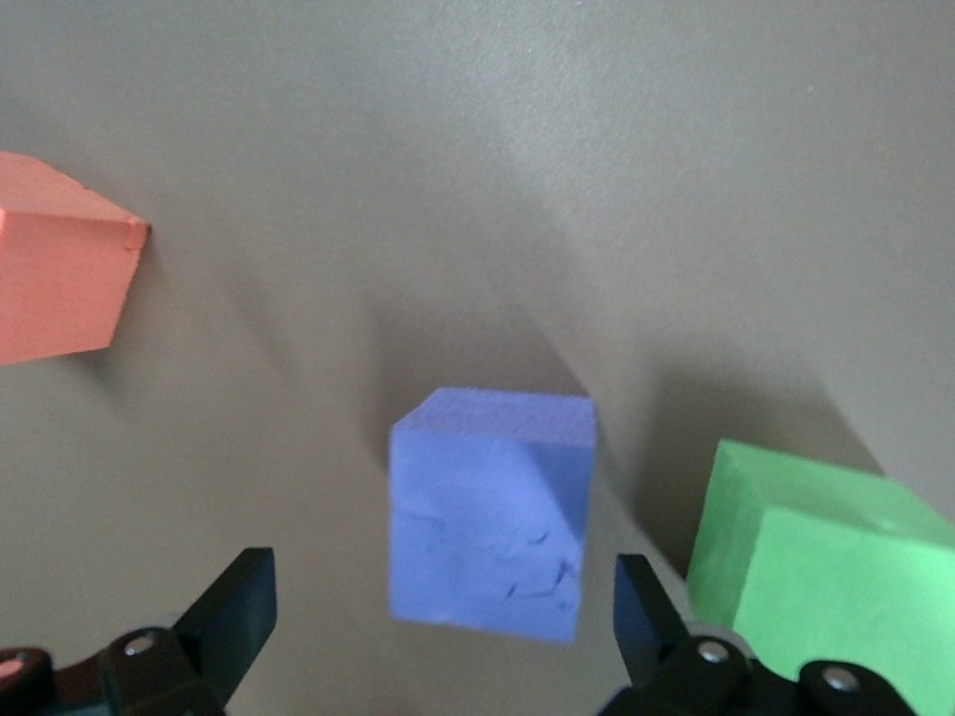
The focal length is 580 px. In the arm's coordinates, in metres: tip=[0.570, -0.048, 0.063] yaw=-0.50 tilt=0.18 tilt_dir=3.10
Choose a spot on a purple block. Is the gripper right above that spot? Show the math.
Purple block: at (491, 515)
Spot straight below the gripper: (454, 563)
Gap right in the image ≈ 0.011 m
Gap up in the image ≈ 0.017 m
Image right, in the arm's axes = (cos(yaw), sin(yaw)) = (cos(-0.50), sin(-0.50)) = (0.878, -0.479)
Image up, in the arm's axes = (-sin(yaw), cos(yaw)) = (0.479, 0.878)
Move = gap right × image right + gap up × image up = 0.011 × (0.878, -0.479) + 0.017 × (0.479, 0.878) = (0.018, 0.010) m
New position = tip + move = (0.570, -0.048) + (0.018, 0.010) = (0.588, -0.038) m
Distance to move = √(0.018² + 0.010²) = 0.021 m
Lined up (within 0.02 m)? 0.021 ≥ 0.02, so no
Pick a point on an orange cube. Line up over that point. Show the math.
Orange cube: at (60, 269)
Spot straight below the gripper: (454, 563)
Gap right in the image ≈ -0.147 m
Gap up in the image ≈ 0.091 m
Image right, in the arm's axes = (cos(yaw), sin(yaw)) = (cos(-0.50), sin(-0.50)) = (0.878, -0.479)
Image up, in the arm's axes = (-sin(yaw), cos(yaw)) = (0.479, 0.878)
Move = gap right × image right + gap up × image up = -0.147 × (0.878, -0.479) + 0.091 × (0.479, 0.878) = (-0.085, 0.150) m
New position = tip + move = (0.570, -0.048) + (-0.085, 0.150) = (0.485, 0.102) m
Distance to move = √((-0.085)² + 0.150²) = 0.172 m
Lined up already (within 0.02 m)? 0.172 ≥ 0.02, so no
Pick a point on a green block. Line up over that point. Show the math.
Green block: at (813, 573)
Spot straight below the gripper: (454, 563)
Gap right in the image ≈ 0.101 m
Gap up in the image ≈ 0.004 m
Image right, in the arm's axes = (cos(yaw), sin(yaw)) = (cos(-0.50), sin(-0.50)) = (0.878, -0.479)
Image up, in the arm's axes = (-sin(yaw), cos(yaw)) = (0.479, 0.878)
Move = gap right × image right + gap up × image up = 0.101 × (0.878, -0.479) + 0.004 × (0.479, 0.878) = (0.091, -0.045) m
New position = tip + move = (0.570, -0.048) + (0.091, -0.045) = (0.661, -0.093) m
Distance to move = √(0.091² + (-0.045)²) = 0.102 m
Lined up already (within 0.02 m)? 0.102 ≥ 0.02, so no
